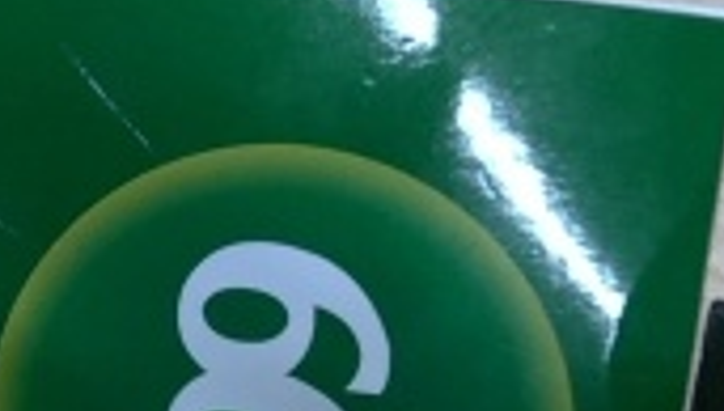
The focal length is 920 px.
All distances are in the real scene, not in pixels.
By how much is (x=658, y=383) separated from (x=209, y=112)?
1.78 inches

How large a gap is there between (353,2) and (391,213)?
1.9cm

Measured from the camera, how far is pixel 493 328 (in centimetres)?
8.4

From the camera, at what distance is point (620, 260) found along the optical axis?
8.5 centimetres

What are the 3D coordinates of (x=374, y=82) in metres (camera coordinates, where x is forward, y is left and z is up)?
(0.083, -0.001, 0.011)

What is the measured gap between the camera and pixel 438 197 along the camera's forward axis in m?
0.084

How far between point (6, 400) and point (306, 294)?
0.096 feet

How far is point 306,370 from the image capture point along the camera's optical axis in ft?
0.269

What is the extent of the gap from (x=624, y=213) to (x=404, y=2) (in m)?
0.027

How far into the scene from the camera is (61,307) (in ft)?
0.264

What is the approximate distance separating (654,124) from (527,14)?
0.57 inches

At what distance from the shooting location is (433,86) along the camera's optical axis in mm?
84

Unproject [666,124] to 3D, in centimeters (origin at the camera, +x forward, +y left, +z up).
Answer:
(8.6, -2.6, 0.7)

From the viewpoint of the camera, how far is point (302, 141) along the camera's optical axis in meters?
0.083

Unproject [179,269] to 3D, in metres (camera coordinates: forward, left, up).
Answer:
(0.081, 0.016, -0.006)

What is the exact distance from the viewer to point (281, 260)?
0.082 meters

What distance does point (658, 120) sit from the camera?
8.6 cm
